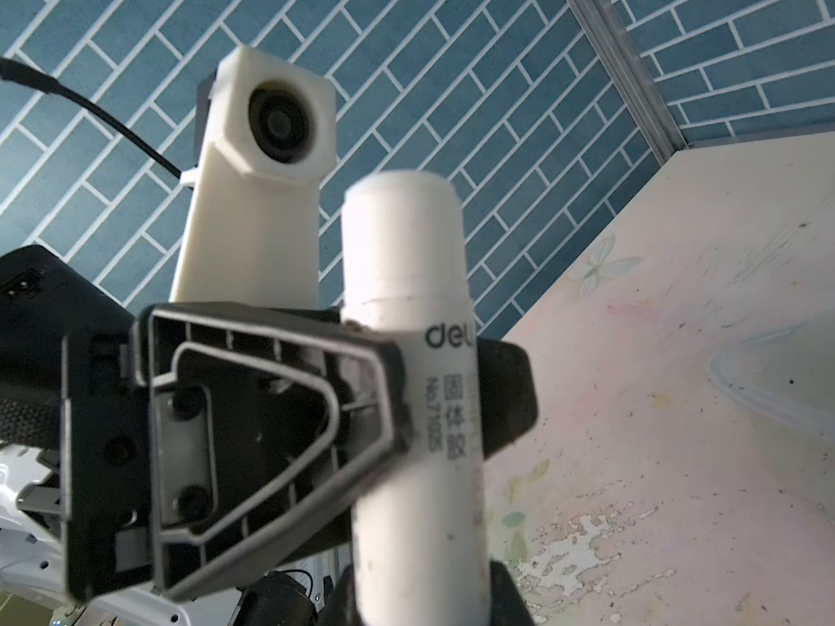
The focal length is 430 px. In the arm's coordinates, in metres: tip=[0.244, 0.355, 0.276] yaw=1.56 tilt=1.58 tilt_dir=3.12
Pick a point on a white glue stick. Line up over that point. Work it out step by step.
White glue stick: at (419, 529)
Where the gripper would land: (415, 586)
Error right in the image: about 0.021 m
Error up in the image: about -0.013 m (as if seen from straight overhead; perspective puts the point's pixel above the landing spot)
Image right, in the arm's axes = (cos(yaw), sin(yaw)) = (cos(1.56), sin(1.56)) = (0.011, 1.000)
Image up, in the arm's axes = (-sin(yaw), cos(yaw)) = (-1.000, 0.011)
Move = error right * image right + error up * image up = 0.021 * (0.011, 1.000) + (-0.013) * (-1.000, 0.011) = (0.013, 0.021) m
Target = tip + move = (0.244, 0.355) + (0.013, 0.021) = (0.257, 0.376) m
Length of the move = sqrt(0.013^2 + 0.021^2) = 0.025 m
Lined up already (within 0.02 m)? 0.025 >= 0.02, so no
